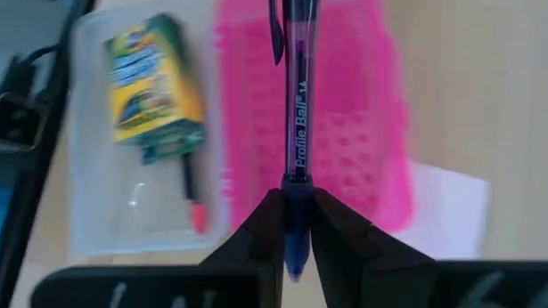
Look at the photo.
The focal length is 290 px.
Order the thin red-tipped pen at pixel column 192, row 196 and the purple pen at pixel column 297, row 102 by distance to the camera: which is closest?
the purple pen
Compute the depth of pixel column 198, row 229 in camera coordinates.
about 24.8 centimeters
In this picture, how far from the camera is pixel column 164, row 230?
about 25.4 centimeters
